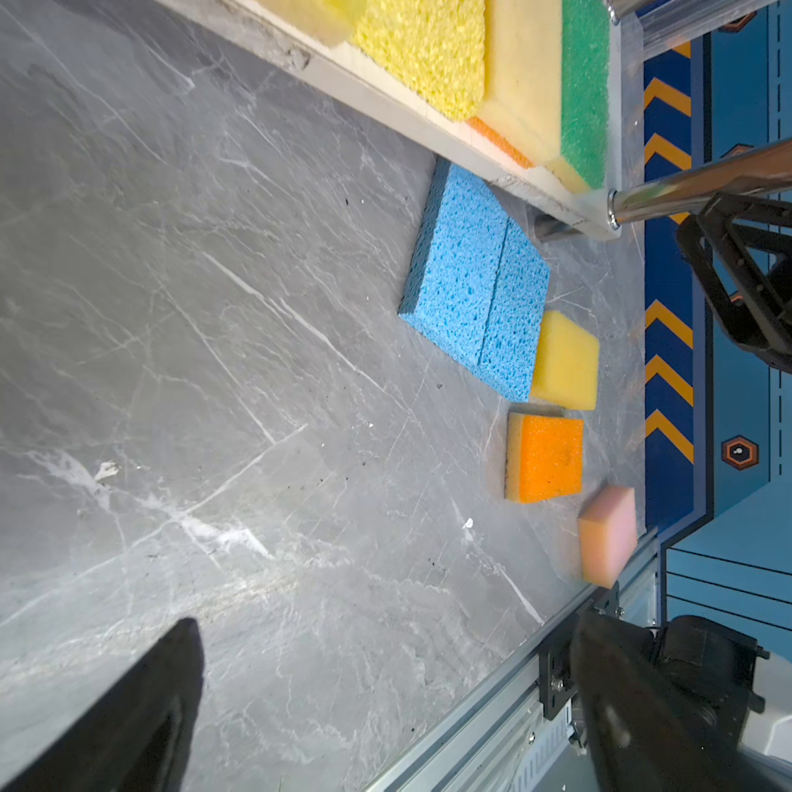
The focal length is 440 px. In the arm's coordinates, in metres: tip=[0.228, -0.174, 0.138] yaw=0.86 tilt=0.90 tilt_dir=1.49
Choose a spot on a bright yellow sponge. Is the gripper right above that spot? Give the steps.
Bright yellow sponge: pixel (566, 369)
Going straight down, the gripper lands at: (162, 526)
Gap right in the picture: about 0.339 m
Gap up in the picture: about 0.072 m
Picture right, in the arm's axes = (cos(yaw), sin(yaw)) = (cos(0.86), sin(0.86)) = (0.652, 0.758)
Picture up, in the arm's axes = (-sin(yaw), cos(yaw)) = (-0.758, 0.652)
Move = gap right * picture right + gap up * picture up = 0.339 * (0.652, 0.758) + 0.072 * (-0.758, 0.652) = (0.166, 0.304) m
Target = tip + move = (0.228, -0.174) + (0.166, 0.304) = (0.394, 0.130) m
Length of the move = sqrt(0.166^2 + 0.304^2) = 0.346 m
Lined up (within 0.02 m)? 0.346 >= 0.02, so no
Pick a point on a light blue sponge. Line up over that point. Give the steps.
Light blue sponge: pixel (509, 353)
Going straight down, the gripper lands at: (162, 526)
Gap right in the picture: about 0.252 m
Gap up in the picture: about 0.081 m
Picture right, in the arm's axes = (cos(yaw), sin(yaw)) = (cos(0.86), sin(0.86)) = (0.652, 0.758)
Picture up, in the arm's axes = (-sin(yaw), cos(yaw)) = (-0.758, 0.652)
Move = gap right * picture right + gap up * picture up = 0.252 * (0.652, 0.758) + 0.081 * (-0.758, 0.652) = (0.103, 0.244) m
Target = tip + move = (0.228, -0.174) + (0.103, 0.244) = (0.331, 0.070) m
Length of the move = sqrt(0.103^2 + 0.244^2) = 0.265 m
Lined up before the move (within 0.02 m)? 0.265 >= 0.02, so no
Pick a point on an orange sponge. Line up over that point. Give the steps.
Orange sponge: pixel (544, 441)
Going straight down, the gripper lands at: (162, 526)
Gap right in the picture: about 0.304 m
Gap up in the picture: about 0.013 m
Picture right, in the arm's axes = (cos(yaw), sin(yaw)) = (cos(0.86), sin(0.86)) = (0.652, 0.758)
Picture up, in the arm's axes = (-sin(yaw), cos(yaw)) = (-0.758, 0.652)
Move = gap right * picture right + gap up * picture up = 0.304 * (0.652, 0.758) + 0.013 * (-0.758, 0.652) = (0.188, 0.239) m
Target = tip + move = (0.228, -0.174) + (0.188, 0.239) = (0.416, 0.065) m
Length of the move = sqrt(0.188^2 + 0.239^2) = 0.304 m
Lined up before the move (within 0.02 m)? 0.304 >= 0.02, so no
